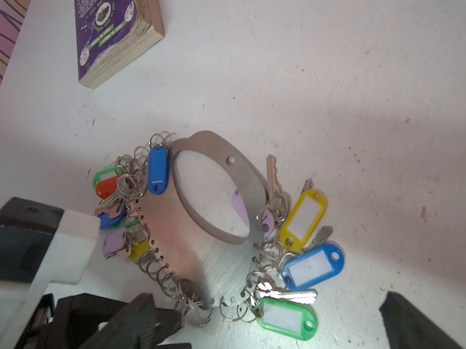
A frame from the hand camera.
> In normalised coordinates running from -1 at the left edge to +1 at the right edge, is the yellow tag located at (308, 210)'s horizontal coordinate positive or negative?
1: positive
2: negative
1
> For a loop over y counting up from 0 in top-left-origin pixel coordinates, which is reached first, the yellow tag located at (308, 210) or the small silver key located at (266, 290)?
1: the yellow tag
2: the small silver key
1
